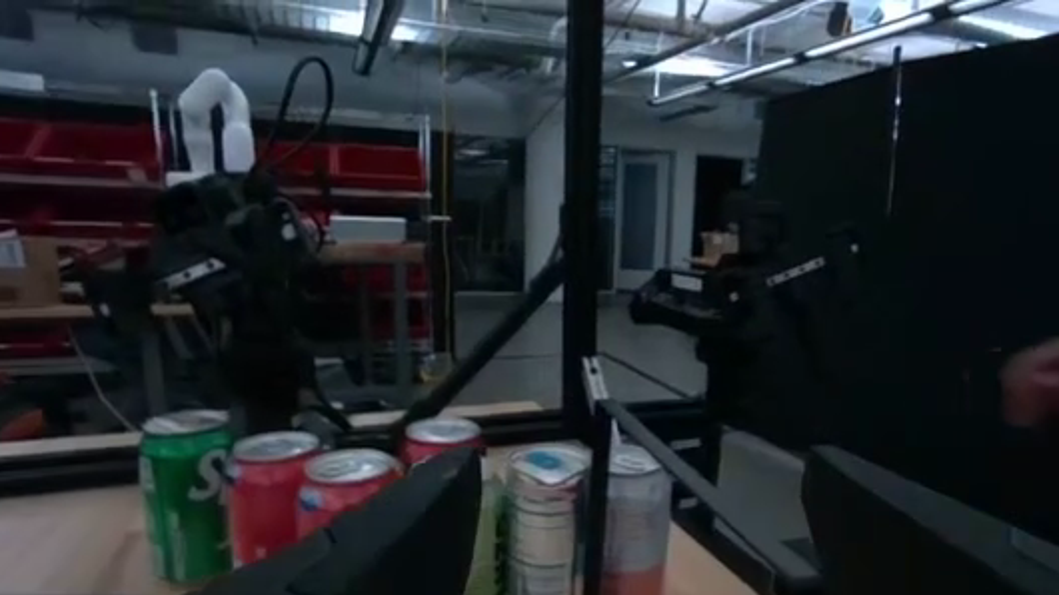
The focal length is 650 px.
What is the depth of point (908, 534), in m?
0.078
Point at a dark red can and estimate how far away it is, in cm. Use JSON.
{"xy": [428, 436], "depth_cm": 47.3}
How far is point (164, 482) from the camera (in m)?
0.463
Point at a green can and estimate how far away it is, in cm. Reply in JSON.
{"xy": [182, 436], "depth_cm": 46.6}
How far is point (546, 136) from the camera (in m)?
4.412
